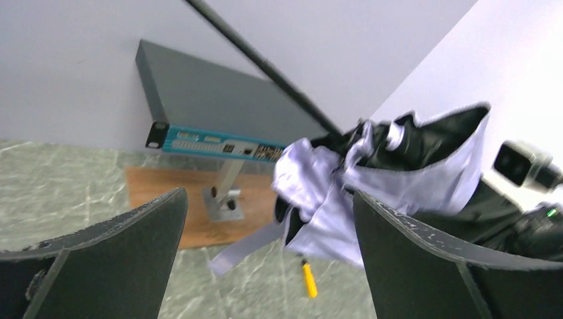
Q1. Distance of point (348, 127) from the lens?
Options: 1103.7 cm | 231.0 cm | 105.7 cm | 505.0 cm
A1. 105.7 cm

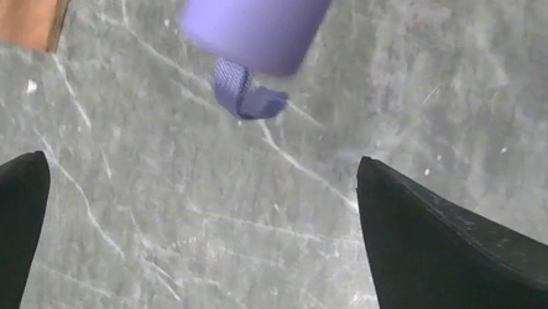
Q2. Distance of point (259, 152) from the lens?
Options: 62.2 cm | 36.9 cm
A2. 36.9 cm

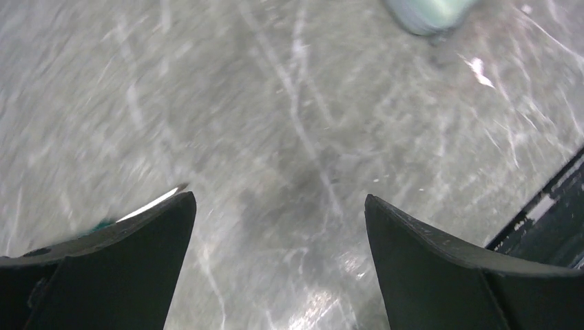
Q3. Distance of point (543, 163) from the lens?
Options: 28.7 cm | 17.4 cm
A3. 28.7 cm

